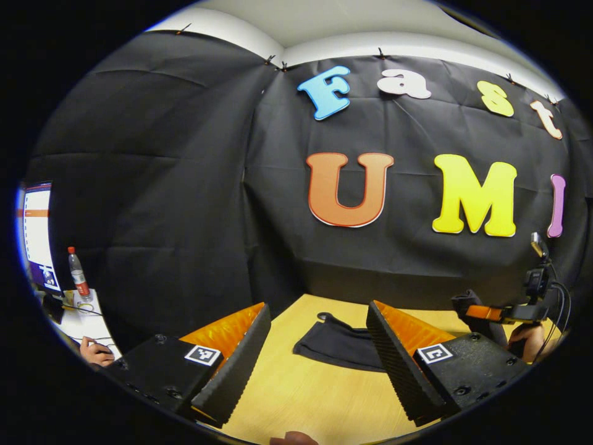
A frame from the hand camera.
the jeans at x=332, y=343 compared to point x=290, y=311, nearer	jeans at x=332, y=343
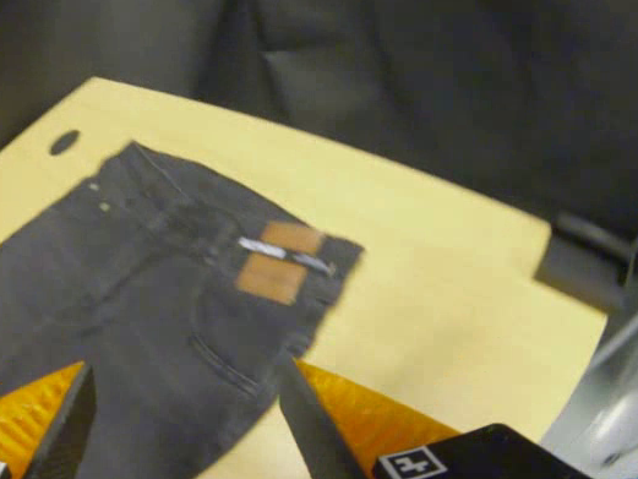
point x=442, y=140 compared to the pale wooden table at x=448, y=310, nearer	pale wooden table at x=448, y=310
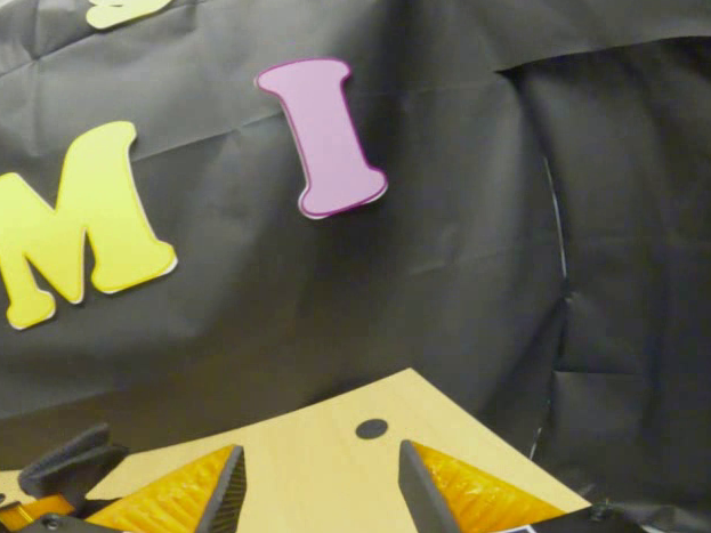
point x=420, y=328 compared to the tabletop at x=371, y=428, nearer	tabletop at x=371, y=428
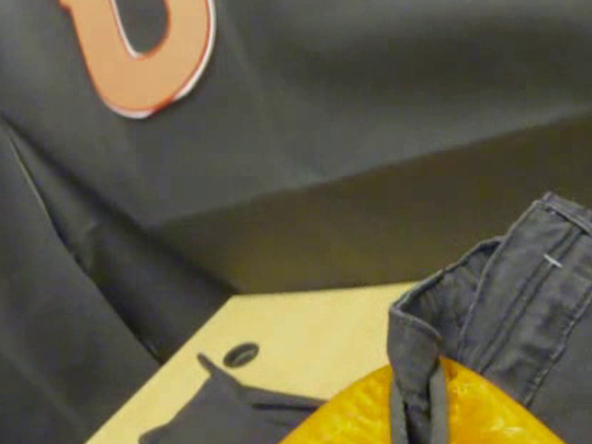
point x=49, y=106 compared to point x=49, y=308, nearer	point x=49, y=106
